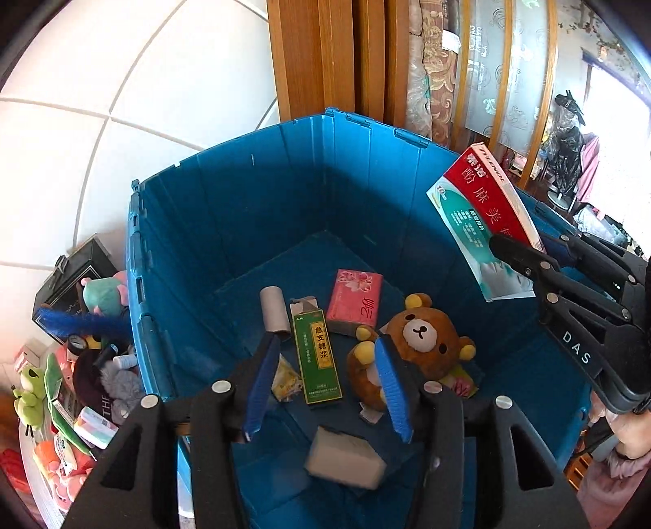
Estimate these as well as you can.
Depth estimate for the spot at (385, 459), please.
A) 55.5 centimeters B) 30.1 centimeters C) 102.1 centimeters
B
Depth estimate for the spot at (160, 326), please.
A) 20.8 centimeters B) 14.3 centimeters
B
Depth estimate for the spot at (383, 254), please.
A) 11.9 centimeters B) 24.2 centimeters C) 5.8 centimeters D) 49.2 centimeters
D
